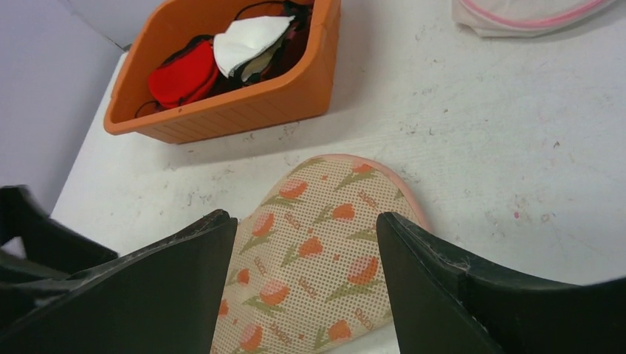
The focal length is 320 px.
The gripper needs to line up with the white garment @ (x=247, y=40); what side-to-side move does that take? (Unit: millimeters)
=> 87 mm to the left.
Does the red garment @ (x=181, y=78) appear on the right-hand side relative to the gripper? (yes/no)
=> No.
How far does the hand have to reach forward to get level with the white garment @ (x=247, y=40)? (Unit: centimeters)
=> 36.5 cm.
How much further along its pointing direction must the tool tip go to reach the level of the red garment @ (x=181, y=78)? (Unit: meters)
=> 0.355 m.
